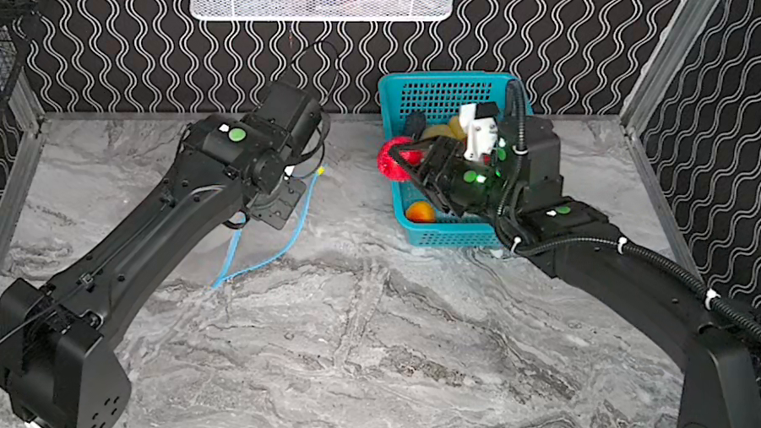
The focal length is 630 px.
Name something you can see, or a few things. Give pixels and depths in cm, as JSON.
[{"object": "clear zip top bag", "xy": [258, 243], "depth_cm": 106.1}]
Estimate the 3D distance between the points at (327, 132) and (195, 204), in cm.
20.1
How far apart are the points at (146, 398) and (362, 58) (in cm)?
69.1
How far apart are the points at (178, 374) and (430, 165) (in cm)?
46.8
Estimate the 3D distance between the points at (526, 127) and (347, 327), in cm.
42.6
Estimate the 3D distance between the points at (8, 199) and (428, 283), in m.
0.774
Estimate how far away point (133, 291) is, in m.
0.578
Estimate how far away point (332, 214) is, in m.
1.096
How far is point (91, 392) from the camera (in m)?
0.474
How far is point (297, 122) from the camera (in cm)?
65.7
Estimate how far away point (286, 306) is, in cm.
97.8
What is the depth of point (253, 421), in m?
0.869
